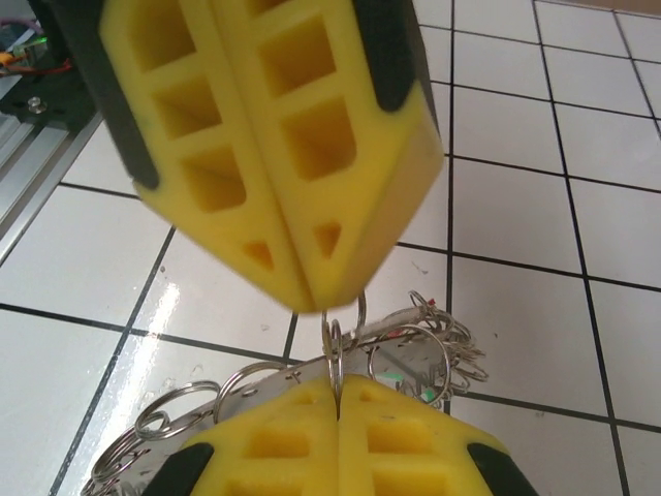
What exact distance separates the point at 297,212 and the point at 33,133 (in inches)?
14.58

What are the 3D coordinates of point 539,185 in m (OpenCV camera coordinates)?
(0.175, -0.056, 0.339)

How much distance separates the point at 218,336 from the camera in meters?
0.25

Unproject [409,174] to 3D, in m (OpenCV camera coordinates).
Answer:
(0.013, -0.012, 0.065)

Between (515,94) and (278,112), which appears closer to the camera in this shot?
(278,112)

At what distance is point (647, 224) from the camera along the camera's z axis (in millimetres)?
325

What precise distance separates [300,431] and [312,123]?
5.1 cm

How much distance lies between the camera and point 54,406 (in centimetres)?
22.6

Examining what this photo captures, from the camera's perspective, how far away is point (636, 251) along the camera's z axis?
1.017 ft

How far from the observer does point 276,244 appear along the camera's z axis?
0.07 meters

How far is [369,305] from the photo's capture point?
0.27 metres

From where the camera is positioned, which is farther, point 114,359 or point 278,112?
point 114,359

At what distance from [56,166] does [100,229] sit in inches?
3.03

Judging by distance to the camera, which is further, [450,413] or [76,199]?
[76,199]

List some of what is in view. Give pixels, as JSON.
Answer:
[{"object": "keyring", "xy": [333, 347]}]

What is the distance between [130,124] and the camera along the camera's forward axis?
2.65 inches

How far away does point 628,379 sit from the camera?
257 mm

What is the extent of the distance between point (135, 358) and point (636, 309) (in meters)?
0.34
